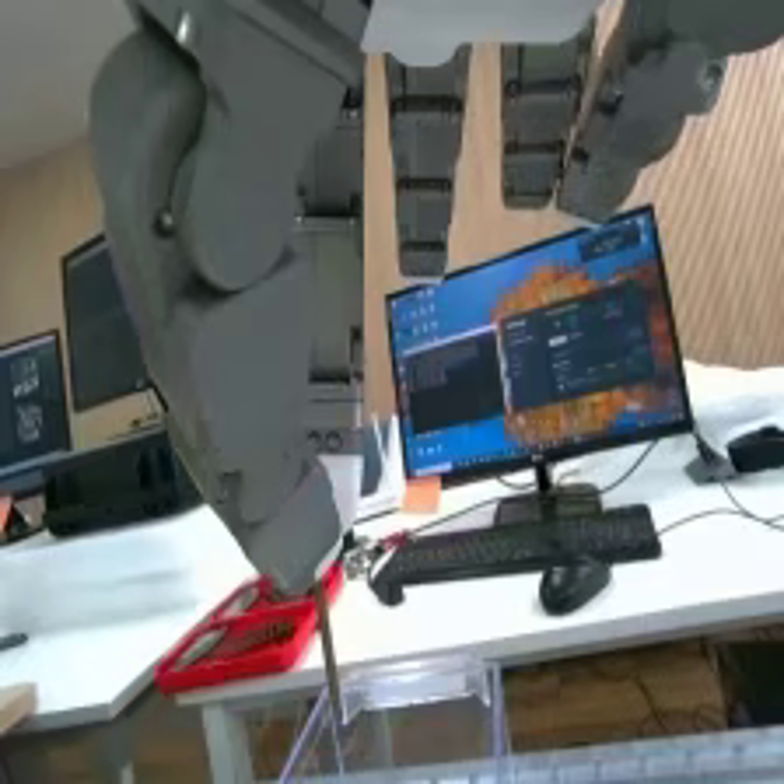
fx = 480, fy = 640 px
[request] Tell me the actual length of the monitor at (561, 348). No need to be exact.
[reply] Somewhere around 52 centimeters.
